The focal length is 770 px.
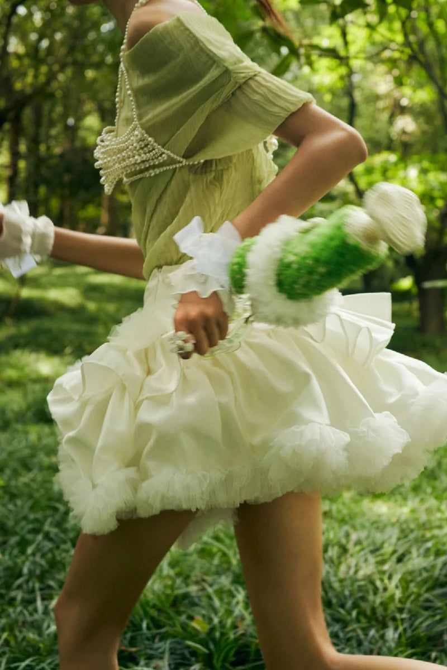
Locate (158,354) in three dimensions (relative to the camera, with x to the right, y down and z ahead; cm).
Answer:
(-12, 4, 148)

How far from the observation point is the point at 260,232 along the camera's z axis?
126 cm

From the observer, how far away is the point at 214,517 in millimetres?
1614

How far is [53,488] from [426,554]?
192 cm

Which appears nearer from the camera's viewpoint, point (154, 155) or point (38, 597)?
point (154, 155)

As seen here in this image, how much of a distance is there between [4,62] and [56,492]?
6.10 metres

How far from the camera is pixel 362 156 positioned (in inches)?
53.3

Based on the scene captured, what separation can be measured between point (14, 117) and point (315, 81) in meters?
4.04

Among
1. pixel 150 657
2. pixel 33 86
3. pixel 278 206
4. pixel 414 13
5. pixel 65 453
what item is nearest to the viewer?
pixel 278 206

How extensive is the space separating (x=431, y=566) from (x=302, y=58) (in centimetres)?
245

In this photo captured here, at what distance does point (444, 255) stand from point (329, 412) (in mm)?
9670

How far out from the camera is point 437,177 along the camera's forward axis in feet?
24.2

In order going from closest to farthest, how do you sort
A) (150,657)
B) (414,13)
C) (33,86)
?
(150,657) → (414,13) → (33,86)

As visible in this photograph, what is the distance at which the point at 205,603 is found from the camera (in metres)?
2.85

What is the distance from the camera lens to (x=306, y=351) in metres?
1.49

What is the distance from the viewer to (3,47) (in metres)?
8.23

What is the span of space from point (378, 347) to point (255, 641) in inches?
60.5

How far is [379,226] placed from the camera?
109cm

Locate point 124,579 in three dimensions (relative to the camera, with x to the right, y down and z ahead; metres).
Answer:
(-0.19, 0.47, 1.47)

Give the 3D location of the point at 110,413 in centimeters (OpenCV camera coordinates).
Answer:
(-21, 14, 143)

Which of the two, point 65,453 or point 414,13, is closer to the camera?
point 65,453

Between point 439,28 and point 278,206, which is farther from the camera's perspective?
point 439,28

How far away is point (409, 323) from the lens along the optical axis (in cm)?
1325
